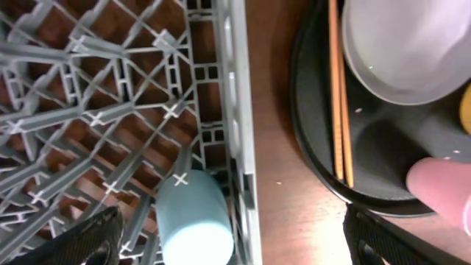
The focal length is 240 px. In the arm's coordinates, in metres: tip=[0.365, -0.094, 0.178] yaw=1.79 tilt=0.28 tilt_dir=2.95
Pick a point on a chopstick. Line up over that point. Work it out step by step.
Chopstick: at (342, 140)
Spot straight below the gripper: (217, 132)
Error right in the picture ≈ 0.154 m
Error up in the picture ≈ -0.015 m
Picture right, in the arm's axes = (cos(yaw), sin(yaw)) = (cos(1.79), sin(1.79)) = (-0.217, 0.976)
Picture up, in the arm's axes = (-sin(yaw), cos(yaw)) = (-0.976, -0.217)
Move = error right × picture right + error up × picture up = 0.154 × (-0.217, 0.976) + (-0.015) × (-0.976, -0.217) = (-0.019, 0.154) m
New position = tip + move = (0.365, -0.094) + (-0.019, 0.154) = (0.346, 0.060) m
Distance to move = √((-0.019)² + 0.154²) = 0.155 m
Already lined up (within 0.02 m)? 0.155 ≥ 0.02, so no
